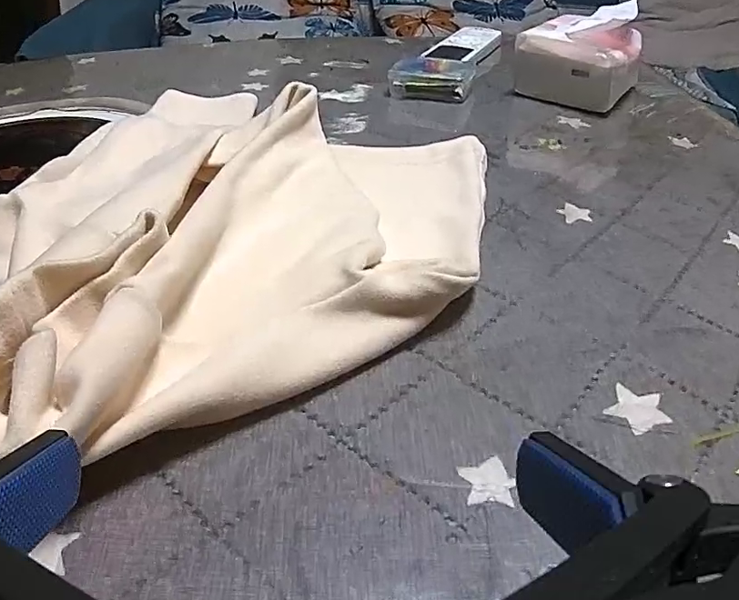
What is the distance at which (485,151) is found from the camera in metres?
0.440

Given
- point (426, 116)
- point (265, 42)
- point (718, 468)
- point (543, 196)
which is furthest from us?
point (265, 42)

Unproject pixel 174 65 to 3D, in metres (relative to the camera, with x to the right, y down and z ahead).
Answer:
(-0.192, -0.234, 0.627)

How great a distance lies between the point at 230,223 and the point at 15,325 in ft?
0.368

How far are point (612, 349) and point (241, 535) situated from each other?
6.50 inches

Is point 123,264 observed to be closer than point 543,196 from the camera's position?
Yes

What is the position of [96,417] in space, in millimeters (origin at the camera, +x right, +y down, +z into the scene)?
(-80, 36, 187)

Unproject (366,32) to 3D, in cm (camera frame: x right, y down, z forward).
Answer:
(0.2, -82.1, 197.0)

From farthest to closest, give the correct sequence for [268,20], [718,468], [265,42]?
[268,20] → [265,42] → [718,468]

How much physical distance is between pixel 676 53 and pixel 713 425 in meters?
2.138

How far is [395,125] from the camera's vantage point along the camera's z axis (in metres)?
0.477

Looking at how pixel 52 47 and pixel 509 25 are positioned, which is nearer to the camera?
pixel 52 47

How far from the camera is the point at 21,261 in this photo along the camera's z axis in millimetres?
278

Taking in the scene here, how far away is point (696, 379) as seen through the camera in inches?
9.90

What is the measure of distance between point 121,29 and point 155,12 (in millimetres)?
363

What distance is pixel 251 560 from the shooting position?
0.607 ft

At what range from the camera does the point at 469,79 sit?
532 mm

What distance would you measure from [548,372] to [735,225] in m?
0.197

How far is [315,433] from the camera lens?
0.229 meters

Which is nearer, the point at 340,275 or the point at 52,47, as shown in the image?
the point at 340,275

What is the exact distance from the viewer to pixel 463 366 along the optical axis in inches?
10.21

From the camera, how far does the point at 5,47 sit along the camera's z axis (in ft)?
10.531

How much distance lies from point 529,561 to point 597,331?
0.122 metres
